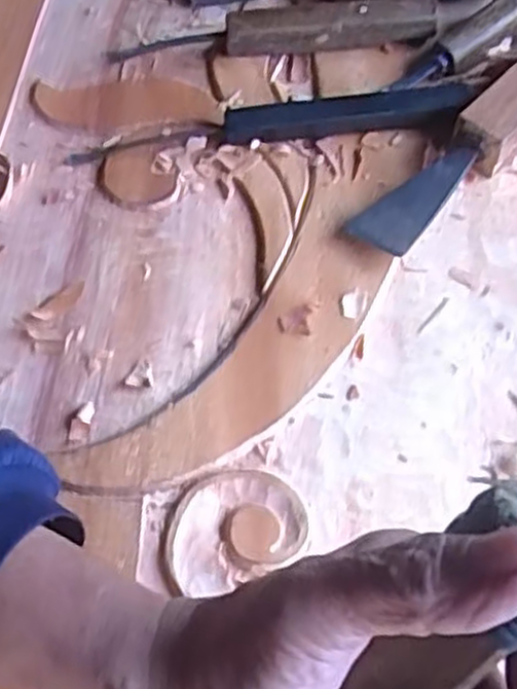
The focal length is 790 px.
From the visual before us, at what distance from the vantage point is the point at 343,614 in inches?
8.64

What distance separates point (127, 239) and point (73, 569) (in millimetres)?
219

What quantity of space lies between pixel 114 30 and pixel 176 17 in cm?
4.5

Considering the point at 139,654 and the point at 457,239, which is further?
the point at 457,239

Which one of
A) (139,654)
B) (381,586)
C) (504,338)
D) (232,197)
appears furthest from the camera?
(232,197)

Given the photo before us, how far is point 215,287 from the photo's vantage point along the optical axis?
430 millimetres

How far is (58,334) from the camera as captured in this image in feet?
1.357

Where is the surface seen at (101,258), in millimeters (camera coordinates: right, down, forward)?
(-89, -49, 441)

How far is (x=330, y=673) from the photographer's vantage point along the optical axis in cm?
22.9

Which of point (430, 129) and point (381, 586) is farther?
point (430, 129)

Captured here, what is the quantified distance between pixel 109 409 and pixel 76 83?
243 millimetres

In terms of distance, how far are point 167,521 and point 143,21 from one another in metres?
0.363

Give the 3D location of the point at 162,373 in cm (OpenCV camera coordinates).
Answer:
(-4.9, 1.5, 40.7)

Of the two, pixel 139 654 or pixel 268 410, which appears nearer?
pixel 139 654

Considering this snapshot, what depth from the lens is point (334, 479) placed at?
1.227ft

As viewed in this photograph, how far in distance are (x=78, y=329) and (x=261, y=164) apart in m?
0.151

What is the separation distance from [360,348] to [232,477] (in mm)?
96

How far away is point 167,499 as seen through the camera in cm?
37.2

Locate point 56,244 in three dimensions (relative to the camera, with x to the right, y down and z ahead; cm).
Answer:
(-11.7, -5.8, 44.8)

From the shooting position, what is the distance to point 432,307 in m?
0.425

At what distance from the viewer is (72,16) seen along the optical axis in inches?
21.69

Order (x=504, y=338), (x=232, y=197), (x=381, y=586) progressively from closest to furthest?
(x=381, y=586), (x=504, y=338), (x=232, y=197)

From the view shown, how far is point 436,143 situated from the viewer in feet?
1.562
